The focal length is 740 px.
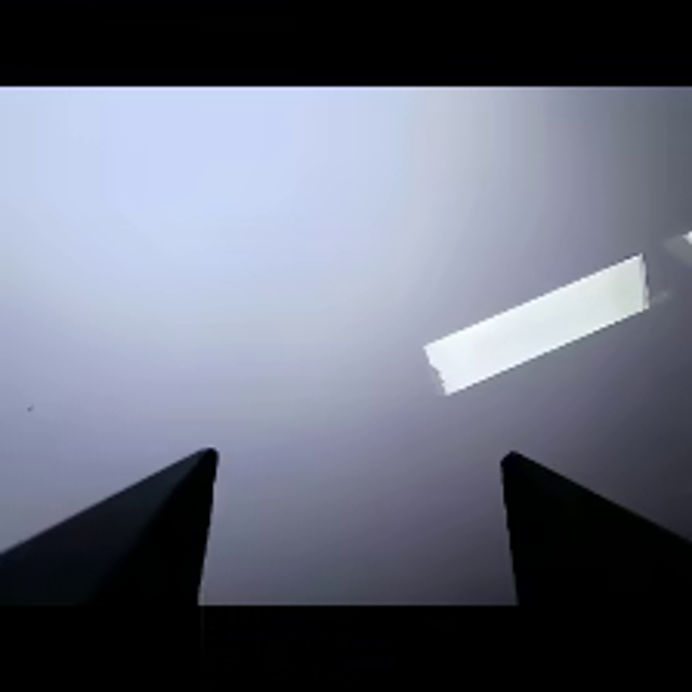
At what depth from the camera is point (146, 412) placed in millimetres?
371

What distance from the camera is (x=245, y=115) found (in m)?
0.339

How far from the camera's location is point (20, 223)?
0.334 m

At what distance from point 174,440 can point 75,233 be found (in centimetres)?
11.3

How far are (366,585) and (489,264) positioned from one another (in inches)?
7.58

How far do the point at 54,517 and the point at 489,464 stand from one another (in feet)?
0.771

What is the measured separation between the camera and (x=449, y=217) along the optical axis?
0.372 metres

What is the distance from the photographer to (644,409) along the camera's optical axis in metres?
0.432

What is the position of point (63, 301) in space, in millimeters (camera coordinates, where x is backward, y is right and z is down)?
(-348, -121, -26)

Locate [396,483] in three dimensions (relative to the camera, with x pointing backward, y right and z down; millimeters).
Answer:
(-410, 41, 70)

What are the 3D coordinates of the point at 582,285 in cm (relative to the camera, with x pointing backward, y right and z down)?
(-39.9, 14.0, -3.8)

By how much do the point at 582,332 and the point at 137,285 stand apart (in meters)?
0.237

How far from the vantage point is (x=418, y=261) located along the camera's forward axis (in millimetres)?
375

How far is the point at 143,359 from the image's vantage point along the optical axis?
1.194ft

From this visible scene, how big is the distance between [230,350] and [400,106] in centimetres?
14.3

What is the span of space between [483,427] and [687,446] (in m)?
0.137

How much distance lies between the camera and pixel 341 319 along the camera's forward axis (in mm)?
377

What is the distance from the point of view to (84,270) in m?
0.345
